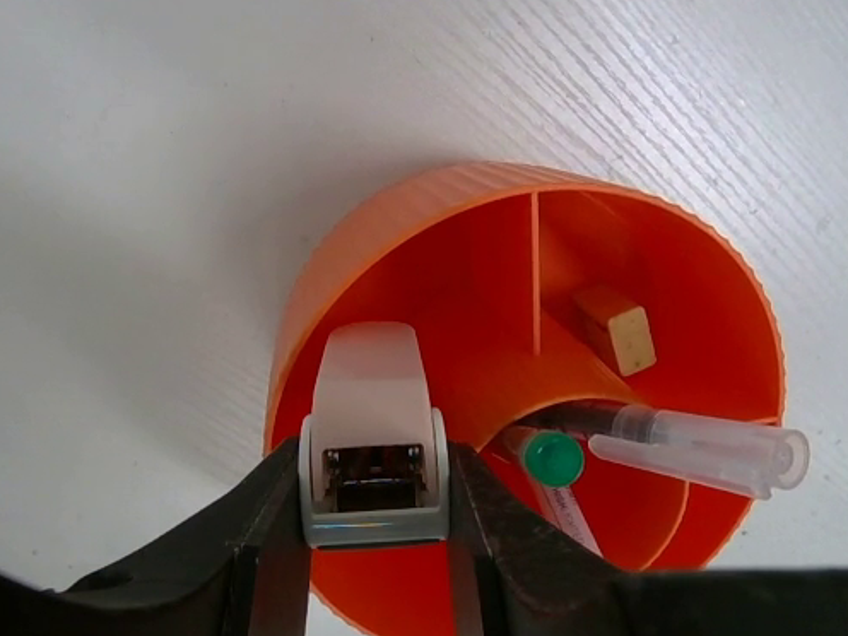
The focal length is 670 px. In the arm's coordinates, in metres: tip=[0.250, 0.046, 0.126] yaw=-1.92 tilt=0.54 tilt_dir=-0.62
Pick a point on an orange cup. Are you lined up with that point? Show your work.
Orange cup: pixel (554, 226)
Spot straight below the gripper: (348, 323)
Offset right in the image ≈ 0.072 m
Offset up in the image ≈ 0.036 m
Image right, in the arm's axes = (cos(yaw), sin(yaw)) = (cos(-1.92), sin(-1.92)) = (-0.342, -0.940)
Image up, in the arm's axes = (-sin(yaw), cos(yaw)) = (0.940, -0.342)
Move = offset right * image right + offset up * image up = 0.072 * (-0.342, -0.940) + 0.036 * (0.940, -0.342) = (0.009, -0.080) m
Target = tip + move = (0.250, 0.046) + (0.009, -0.080) = (0.259, -0.034) m
Distance to move = sqrt(0.009^2 + (-0.080)^2) = 0.081 m
Lined up (within 0.02 m)? 0.081 >= 0.02, so no
